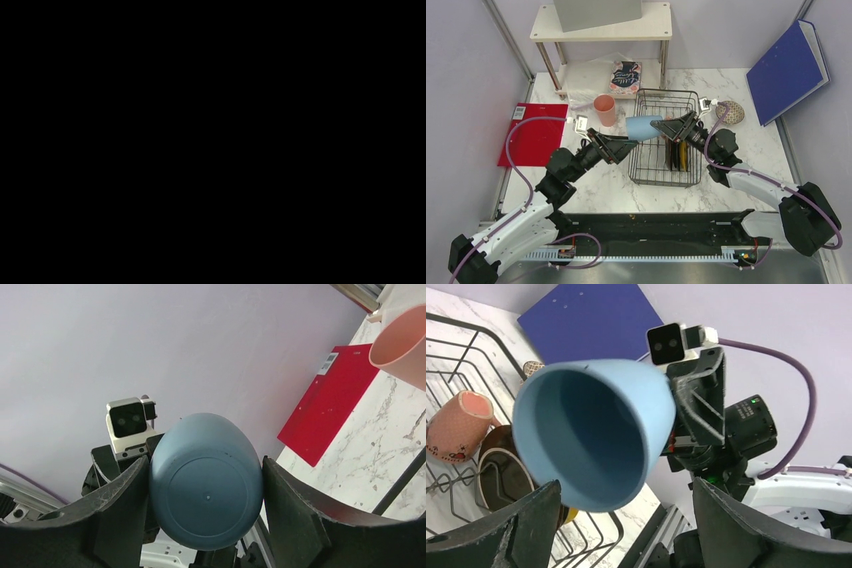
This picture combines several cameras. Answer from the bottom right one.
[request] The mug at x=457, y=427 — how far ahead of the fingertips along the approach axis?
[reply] approximately 0.159 metres
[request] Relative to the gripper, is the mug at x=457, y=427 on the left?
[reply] yes
